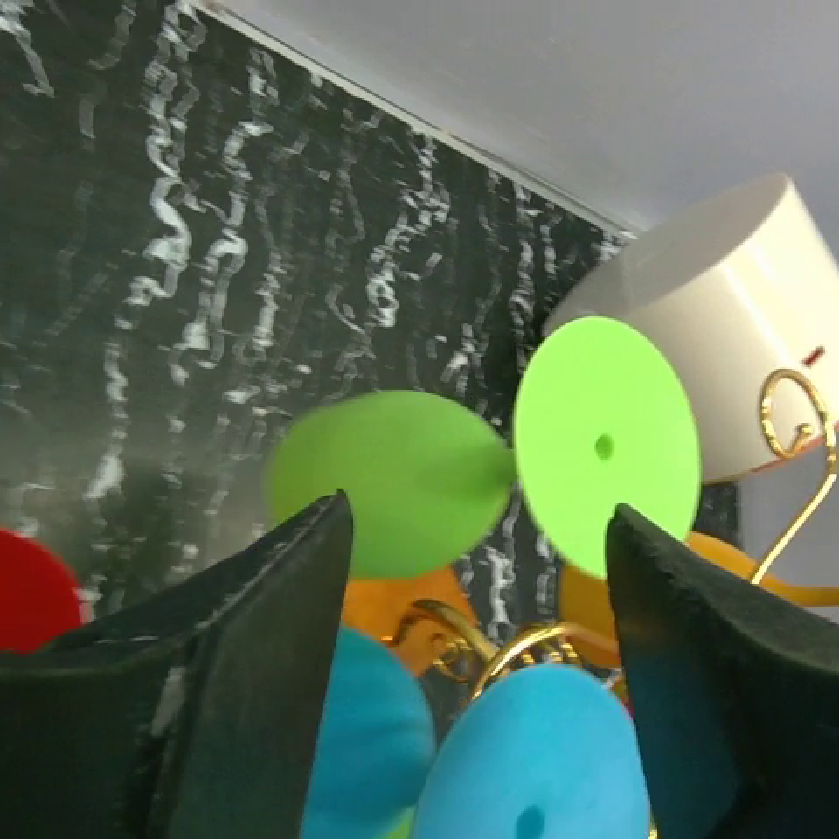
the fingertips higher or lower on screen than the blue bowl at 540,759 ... higher
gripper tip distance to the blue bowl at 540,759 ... 0.06 m
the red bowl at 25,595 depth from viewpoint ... 0.27 m
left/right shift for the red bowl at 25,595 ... left by 0.18 m
